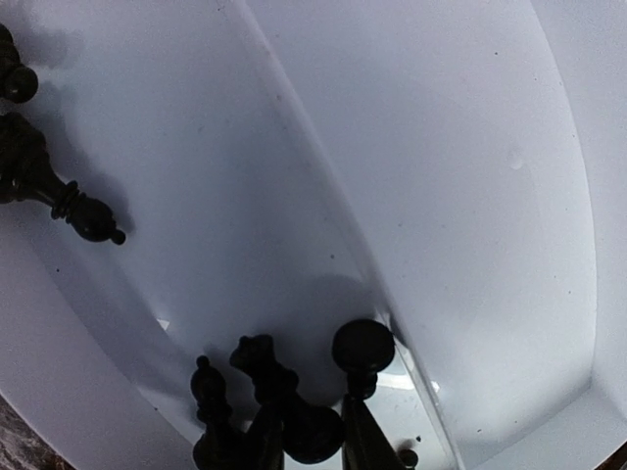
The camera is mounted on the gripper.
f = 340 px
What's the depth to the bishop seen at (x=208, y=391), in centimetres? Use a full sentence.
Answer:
The distance from the camera to the bishop seen at (x=208, y=391) is 8.2 centimetres.
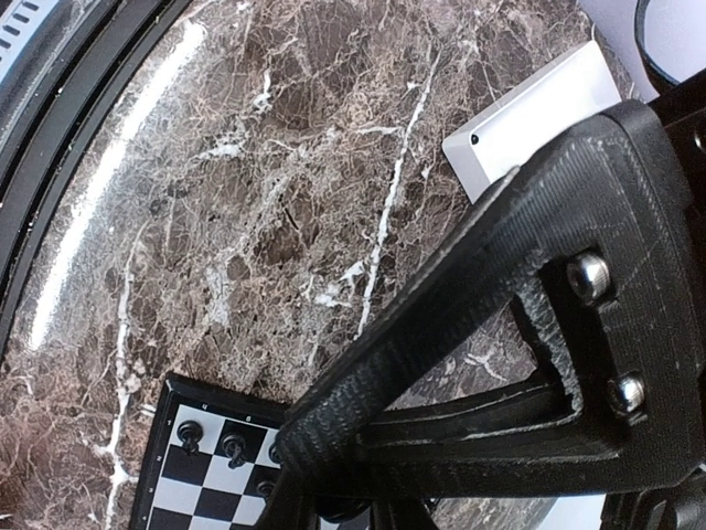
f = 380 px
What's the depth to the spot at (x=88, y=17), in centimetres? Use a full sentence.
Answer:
The distance from the camera to the spot at (x=88, y=17) is 17.7 centimetres.
